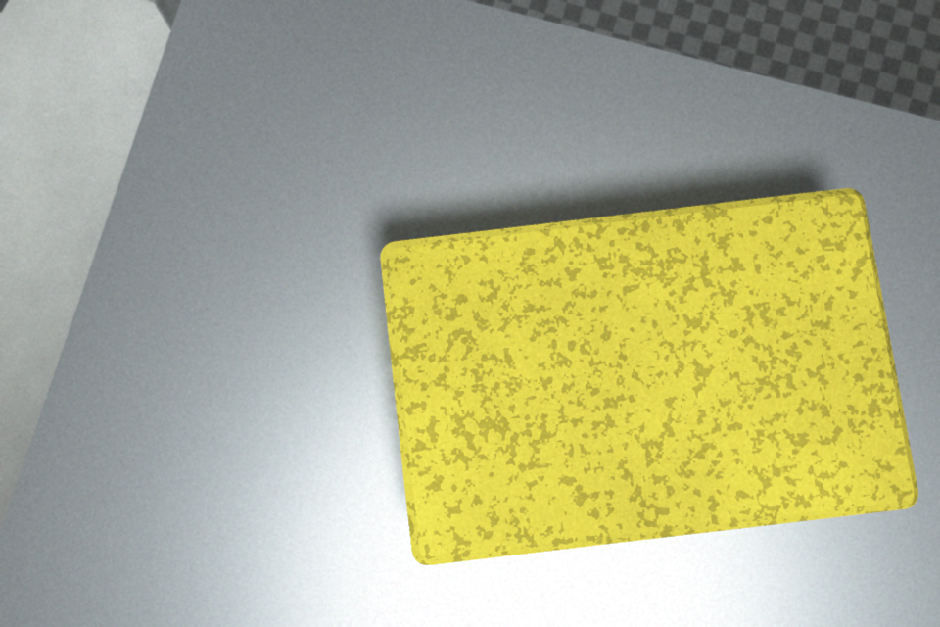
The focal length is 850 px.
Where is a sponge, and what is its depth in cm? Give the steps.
Location: (643, 377)
Endpoints: (396, 405), (891, 347)
Size in pixels = √((891 - 396)² + (405 - 347)²) = 498 px
Real size ≈ 10.8 cm
Distance from the camera = focal length × real size / size in pixels = 850 × 10.8 / 498 = 18.4 cm
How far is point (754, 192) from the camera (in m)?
0.225
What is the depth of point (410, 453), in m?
0.183
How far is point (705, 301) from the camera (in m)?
0.186
